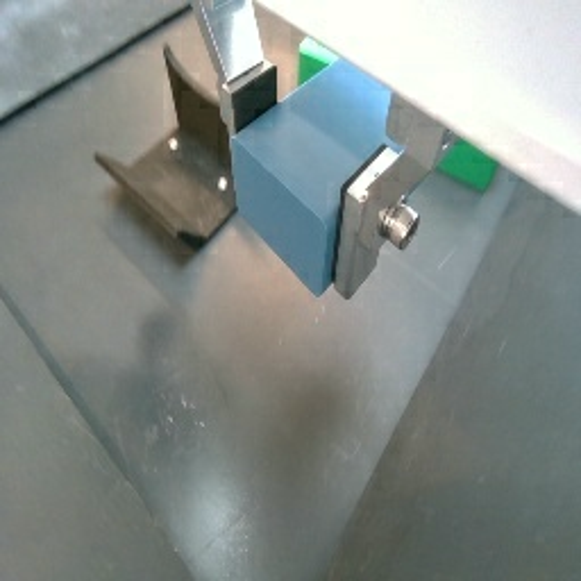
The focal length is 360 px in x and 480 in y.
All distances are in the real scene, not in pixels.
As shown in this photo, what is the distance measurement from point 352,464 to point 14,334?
26.9 cm

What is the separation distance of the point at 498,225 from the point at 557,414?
199mm

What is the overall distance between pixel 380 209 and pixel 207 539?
0.650ft

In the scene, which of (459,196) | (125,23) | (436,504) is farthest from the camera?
(125,23)

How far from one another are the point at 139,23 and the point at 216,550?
516mm

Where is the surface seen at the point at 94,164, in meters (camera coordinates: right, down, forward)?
(-0.209, -0.104, 0.386)

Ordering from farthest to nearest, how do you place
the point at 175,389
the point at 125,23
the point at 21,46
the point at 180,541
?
the point at 125,23, the point at 21,46, the point at 175,389, the point at 180,541

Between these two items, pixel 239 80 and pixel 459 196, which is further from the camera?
pixel 459 196

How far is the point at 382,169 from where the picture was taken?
10.5 centimetres

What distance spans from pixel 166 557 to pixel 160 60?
0.457 meters

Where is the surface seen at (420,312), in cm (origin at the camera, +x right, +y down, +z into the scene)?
(11.7, 1.4, 30.1)

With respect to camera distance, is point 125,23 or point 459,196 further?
point 125,23

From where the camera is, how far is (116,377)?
0.276m

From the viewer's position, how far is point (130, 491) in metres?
0.228

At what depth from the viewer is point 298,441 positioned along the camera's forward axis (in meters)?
0.253

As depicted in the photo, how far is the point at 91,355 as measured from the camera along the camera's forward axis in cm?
28.5

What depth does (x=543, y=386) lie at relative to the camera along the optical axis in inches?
7.70

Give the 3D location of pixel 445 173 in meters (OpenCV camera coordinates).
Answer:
(0.174, -0.094, 0.378)

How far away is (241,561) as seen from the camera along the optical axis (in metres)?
0.220

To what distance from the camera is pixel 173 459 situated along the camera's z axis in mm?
248

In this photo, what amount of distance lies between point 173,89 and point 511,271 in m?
0.345

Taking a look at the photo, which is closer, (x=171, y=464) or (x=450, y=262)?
(x=171, y=464)

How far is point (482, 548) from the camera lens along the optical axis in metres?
0.161
